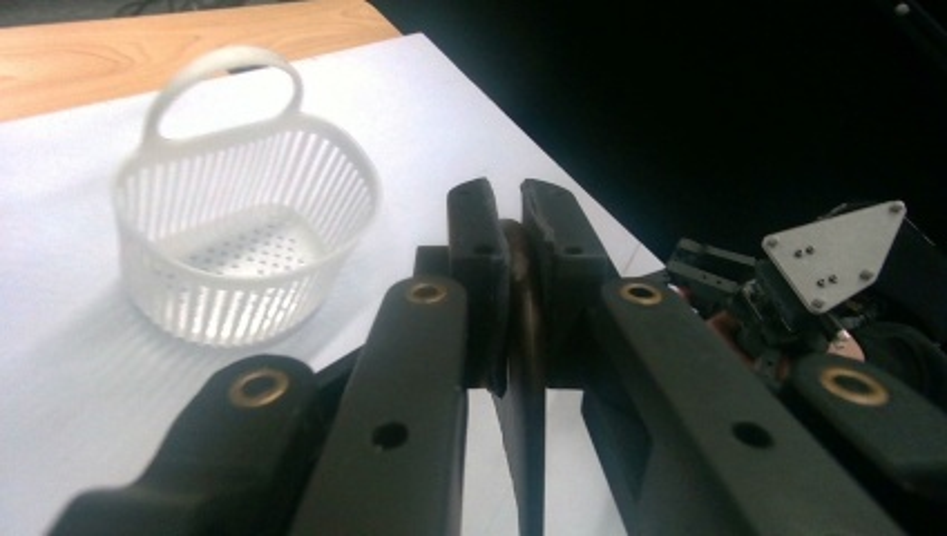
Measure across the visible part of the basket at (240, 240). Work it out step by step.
Physical size ≈ 14.8 cm
Edge pixels: (134, 304), (319, 119)
Size in pixels = √((319 − 134)² + (304 − 119)²) = 262 px
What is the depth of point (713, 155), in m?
1.06
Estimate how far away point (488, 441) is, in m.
0.35
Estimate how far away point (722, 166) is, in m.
1.06
